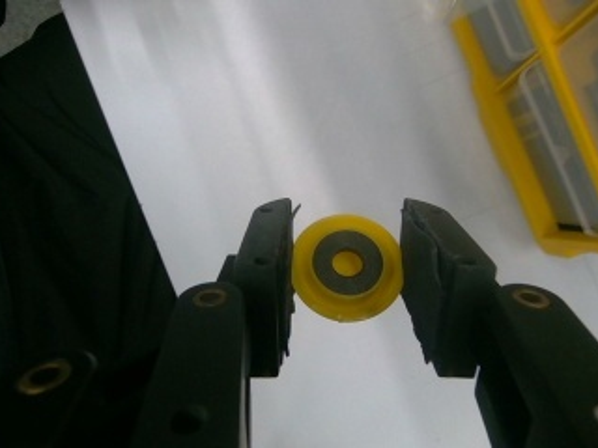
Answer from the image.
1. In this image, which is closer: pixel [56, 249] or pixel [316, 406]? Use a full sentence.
Weighing pixel [56, 249] against pixel [316, 406] for camera distance, the nearer is pixel [316, 406].
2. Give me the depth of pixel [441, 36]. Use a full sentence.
Looking through the camera, pixel [441, 36] is about 344 mm away.
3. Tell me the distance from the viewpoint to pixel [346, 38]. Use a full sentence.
Pixel [346, 38] sits 355 mm from the camera.
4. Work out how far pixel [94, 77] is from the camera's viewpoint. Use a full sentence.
The range from the camera to pixel [94, 77] is 386 mm.
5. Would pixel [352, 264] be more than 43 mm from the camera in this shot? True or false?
true
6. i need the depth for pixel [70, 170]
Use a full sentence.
The distance between the lens and pixel [70, 170] is 448 mm.
